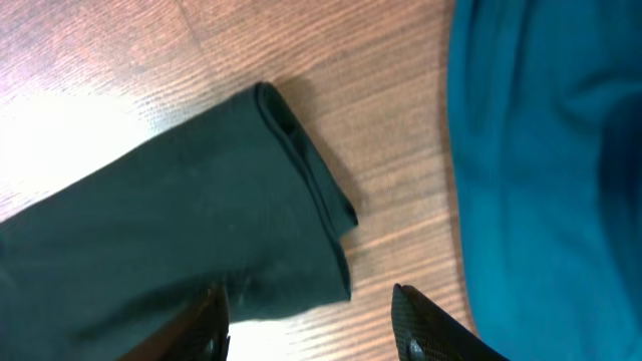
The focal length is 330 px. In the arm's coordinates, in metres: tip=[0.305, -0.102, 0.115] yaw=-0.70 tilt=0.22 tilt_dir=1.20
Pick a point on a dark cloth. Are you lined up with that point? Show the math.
Dark cloth: at (219, 210)
Going straight down, the gripper lands at: (332, 192)
Error right in the image ≈ -0.079 m
Error up in the image ≈ -0.016 m
Image right, in the arm's axes = (cos(yaw), sin(yaw)) = (cos(-0.70), sin(-0.70)) = (0.765, -0.644)
Image up, in the arm's axes = (-sin(yaw), cos(yaw)) = (0.644, 0.765)
Move = error right * image right + error up * image up = -0.079 * (0.765, -0.644) + (-0.016) * (0.644, 0.765) = (-0.071, 0.039) m
Target = tip + move = (0.305, -0.102) + (-0.071, 0.039) = (0.234, -0.063) m
Length of the move = sqrt((-0.071)^2 + 0.039^2) = 0.081 m
Lined up (within 0.02 m)? 0.081 >= 0.02, so no
